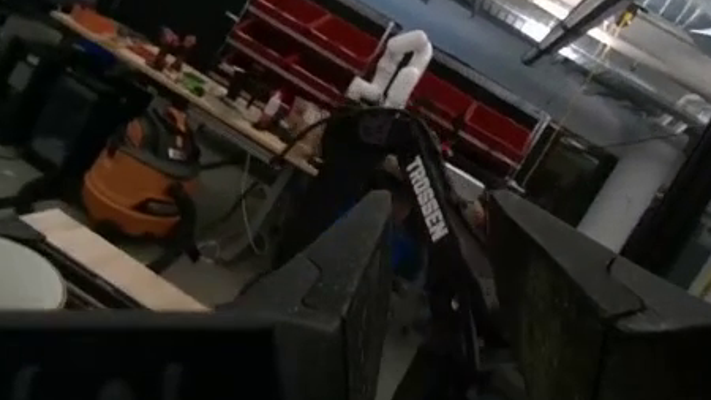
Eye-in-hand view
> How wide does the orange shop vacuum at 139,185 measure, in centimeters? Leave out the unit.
50.8
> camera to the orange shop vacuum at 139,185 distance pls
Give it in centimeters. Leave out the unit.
246.0
